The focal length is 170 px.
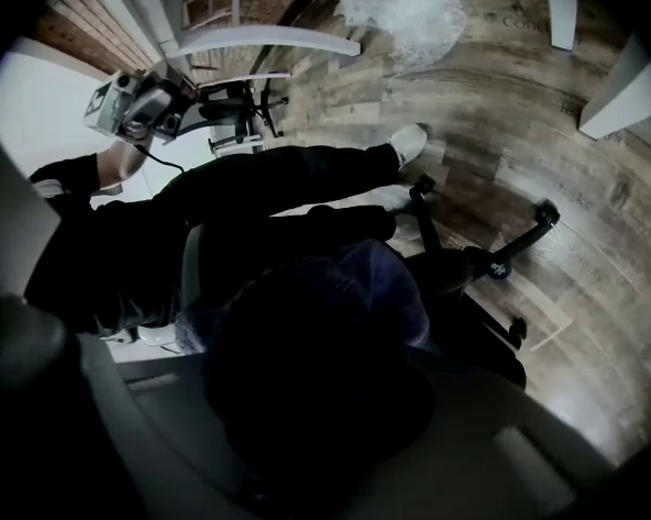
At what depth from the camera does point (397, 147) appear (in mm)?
470

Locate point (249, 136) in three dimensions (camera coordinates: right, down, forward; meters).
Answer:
(-1.196, -1.883, 2.068)

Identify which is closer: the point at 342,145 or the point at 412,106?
the point at 412,106

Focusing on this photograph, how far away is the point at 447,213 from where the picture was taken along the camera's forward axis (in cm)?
47.9

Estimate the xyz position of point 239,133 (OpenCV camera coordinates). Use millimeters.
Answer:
(-782, -1118, 1164)

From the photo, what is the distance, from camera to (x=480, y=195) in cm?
36.0

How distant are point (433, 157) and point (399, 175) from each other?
159 millimetres

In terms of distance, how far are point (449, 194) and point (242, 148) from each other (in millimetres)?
2813

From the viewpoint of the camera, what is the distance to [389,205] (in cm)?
69.2

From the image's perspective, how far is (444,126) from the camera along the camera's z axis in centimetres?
35.3

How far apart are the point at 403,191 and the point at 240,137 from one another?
1.541 metres

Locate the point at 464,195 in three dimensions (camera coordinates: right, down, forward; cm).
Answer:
(43.2, -19.8, 40.1)

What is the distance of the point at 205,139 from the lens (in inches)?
67.06

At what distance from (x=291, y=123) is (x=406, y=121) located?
1103 millimetres

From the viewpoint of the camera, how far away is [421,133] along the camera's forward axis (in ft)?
1.331

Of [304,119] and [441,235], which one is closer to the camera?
[441,235]

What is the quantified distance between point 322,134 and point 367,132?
0.398m

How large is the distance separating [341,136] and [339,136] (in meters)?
0.020

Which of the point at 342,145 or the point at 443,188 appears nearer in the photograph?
the point at 443,188

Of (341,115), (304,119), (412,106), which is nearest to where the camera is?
(412,106)

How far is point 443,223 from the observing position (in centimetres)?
50.4

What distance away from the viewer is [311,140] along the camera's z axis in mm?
1007

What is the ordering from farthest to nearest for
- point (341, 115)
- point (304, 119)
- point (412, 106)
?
1. point (304, 119)
2. point (341, 115)
3. point (412, 106)
